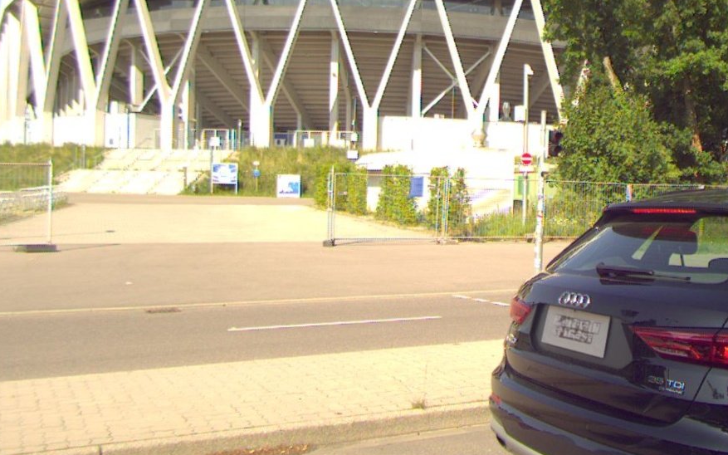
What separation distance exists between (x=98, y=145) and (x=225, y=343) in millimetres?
70616

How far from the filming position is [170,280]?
1541 cm

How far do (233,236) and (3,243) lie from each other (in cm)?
568

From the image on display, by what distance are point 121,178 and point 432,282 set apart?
183ft

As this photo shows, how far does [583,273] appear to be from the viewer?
11.0 ft

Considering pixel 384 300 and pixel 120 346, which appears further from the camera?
pixel 384 300

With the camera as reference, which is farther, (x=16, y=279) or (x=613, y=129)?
(x=613, y=129)

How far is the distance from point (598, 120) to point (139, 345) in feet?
78.8

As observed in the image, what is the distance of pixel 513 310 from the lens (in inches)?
149

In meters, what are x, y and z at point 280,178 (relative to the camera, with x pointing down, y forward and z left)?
(-3.55, 62.87, 6.03)

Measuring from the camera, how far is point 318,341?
29.1ft

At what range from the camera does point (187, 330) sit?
32.5 ft

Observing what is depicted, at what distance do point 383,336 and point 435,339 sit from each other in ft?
4.02

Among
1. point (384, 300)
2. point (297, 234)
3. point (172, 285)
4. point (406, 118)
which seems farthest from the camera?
point (406, 118)

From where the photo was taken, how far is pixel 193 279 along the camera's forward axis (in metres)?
15.4

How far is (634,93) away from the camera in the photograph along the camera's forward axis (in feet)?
104

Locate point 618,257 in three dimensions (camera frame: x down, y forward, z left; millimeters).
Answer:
(133, 3525, -1132)

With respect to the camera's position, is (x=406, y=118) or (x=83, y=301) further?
(x=406, y=118)

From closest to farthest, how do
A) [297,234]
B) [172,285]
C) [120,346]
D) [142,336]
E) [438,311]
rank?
[120,346] → [142,336] → [438,311] → [172,285] → [297,234]

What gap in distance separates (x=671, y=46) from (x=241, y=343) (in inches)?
1084

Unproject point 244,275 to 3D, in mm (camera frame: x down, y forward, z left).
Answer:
(863, 16120, 2219)

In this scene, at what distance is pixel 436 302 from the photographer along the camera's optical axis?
1253 cm

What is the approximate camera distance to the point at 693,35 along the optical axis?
2944cm
